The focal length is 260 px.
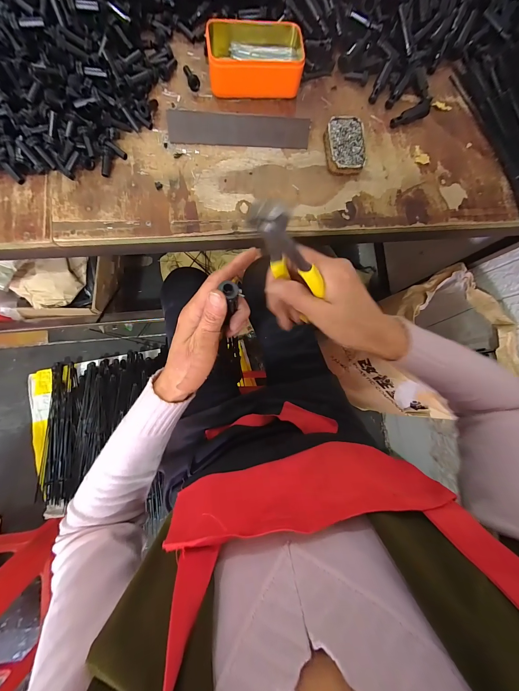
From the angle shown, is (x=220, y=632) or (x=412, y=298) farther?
(x=412, y=298)

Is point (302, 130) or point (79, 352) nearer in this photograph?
point (302, 130)

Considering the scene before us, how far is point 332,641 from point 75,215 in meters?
0.521

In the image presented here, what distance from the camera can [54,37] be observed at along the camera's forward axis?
0.334 m

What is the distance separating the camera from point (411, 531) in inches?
7.32

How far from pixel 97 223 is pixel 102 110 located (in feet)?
0.504

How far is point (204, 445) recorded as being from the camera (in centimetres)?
45.1

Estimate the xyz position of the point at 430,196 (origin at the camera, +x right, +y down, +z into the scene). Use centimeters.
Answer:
(28.8, -25.0, 43.2)

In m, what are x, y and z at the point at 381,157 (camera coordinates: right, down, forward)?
(0.205, -0.316, 0.432)

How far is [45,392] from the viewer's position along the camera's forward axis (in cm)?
97.8

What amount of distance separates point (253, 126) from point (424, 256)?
27.22 inches

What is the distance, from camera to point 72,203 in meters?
0.370

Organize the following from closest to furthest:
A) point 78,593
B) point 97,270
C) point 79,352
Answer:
1. point 78,593
2. point 97,270
3. point 79,352

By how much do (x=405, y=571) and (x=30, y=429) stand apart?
127.2 cm

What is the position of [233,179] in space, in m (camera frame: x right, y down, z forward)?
(-0.042, -0.262, 0.406)

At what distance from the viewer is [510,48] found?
0.441 meters

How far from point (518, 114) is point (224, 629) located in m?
0.785

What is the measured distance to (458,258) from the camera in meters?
0.703

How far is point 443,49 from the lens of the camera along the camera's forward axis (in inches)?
17.58

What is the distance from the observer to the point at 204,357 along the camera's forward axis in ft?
0.816

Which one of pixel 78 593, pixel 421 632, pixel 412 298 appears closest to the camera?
pixel 421 632

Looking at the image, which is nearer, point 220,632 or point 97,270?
point 220,632

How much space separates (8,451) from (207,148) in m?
1.267
